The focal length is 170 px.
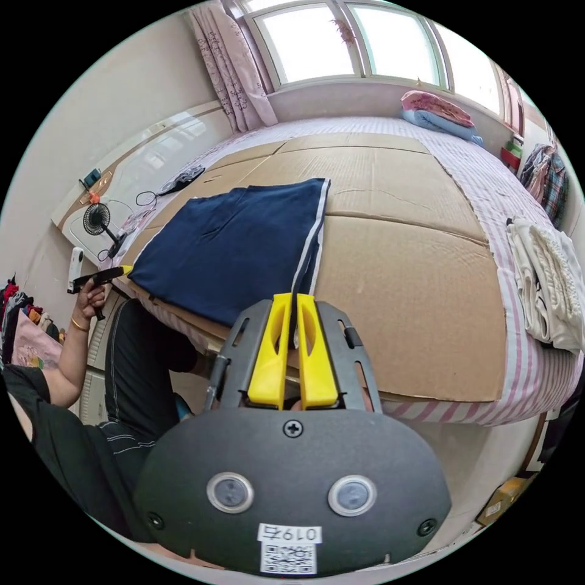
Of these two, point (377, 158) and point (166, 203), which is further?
point (166, 203)

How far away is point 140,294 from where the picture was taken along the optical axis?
1.662 feet

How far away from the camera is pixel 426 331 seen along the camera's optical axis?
0.230 m

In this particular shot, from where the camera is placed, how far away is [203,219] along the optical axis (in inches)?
21.61

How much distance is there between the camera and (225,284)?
0.373m

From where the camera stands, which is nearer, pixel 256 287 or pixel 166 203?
pixel 256 287

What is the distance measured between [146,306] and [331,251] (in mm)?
735

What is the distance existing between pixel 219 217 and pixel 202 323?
36.4 centimetres

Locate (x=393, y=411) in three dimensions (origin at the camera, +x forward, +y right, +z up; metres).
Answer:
(0.231, 0.180, -0.200)

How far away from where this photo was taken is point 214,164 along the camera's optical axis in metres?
1.165

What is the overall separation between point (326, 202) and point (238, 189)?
14.36 inches

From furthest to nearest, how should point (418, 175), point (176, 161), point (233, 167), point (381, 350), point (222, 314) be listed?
point (176, 161), point (233, 167), point (418, 175), point (222, 314), point (381, 350)

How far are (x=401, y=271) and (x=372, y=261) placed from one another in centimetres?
6.3

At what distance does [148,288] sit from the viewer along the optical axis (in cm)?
46.7

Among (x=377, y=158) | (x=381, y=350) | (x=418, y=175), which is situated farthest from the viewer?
(x=377, y=158)

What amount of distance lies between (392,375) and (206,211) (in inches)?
29.06

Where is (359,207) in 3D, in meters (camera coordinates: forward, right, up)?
(0.401, 0.182, 0.236)

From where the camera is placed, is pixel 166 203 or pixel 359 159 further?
pixel 166 203

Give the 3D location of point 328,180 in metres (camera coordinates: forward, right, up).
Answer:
(0.430, 0.110, 0.338)

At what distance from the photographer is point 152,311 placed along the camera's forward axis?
0.558 m

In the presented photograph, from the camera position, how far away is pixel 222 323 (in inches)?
13.16

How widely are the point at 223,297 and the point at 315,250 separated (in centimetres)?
21.7

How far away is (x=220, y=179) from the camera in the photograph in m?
0.832
